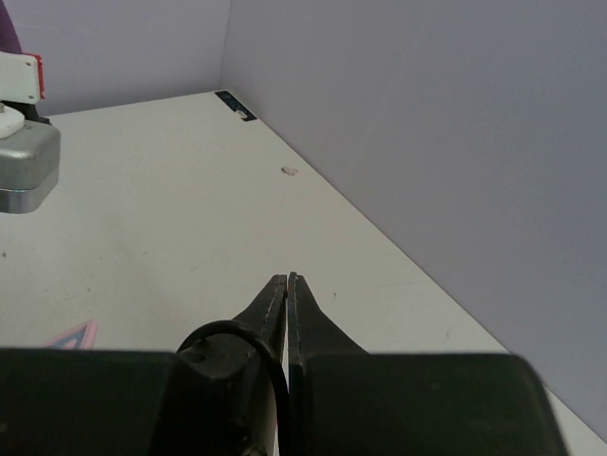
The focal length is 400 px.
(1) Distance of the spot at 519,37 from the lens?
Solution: around 18.2 in
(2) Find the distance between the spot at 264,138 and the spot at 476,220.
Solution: around 16.5 in
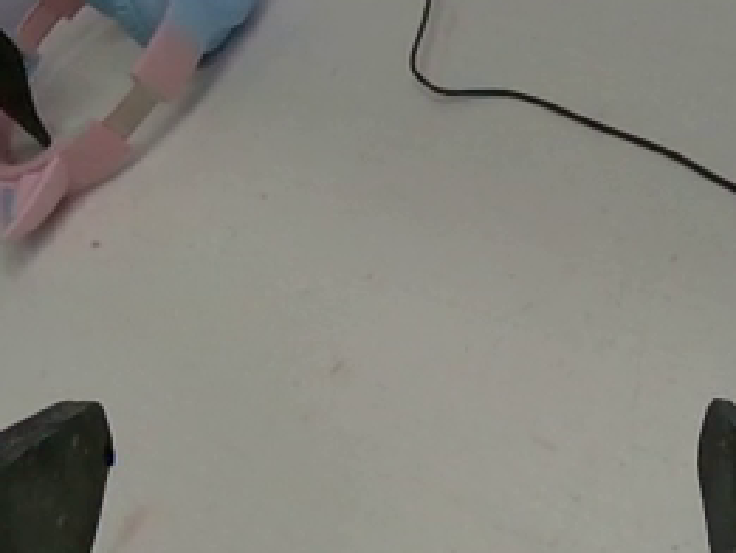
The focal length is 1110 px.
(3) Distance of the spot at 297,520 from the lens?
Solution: around 16.0 in
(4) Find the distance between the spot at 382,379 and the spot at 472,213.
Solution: around 3.2 in
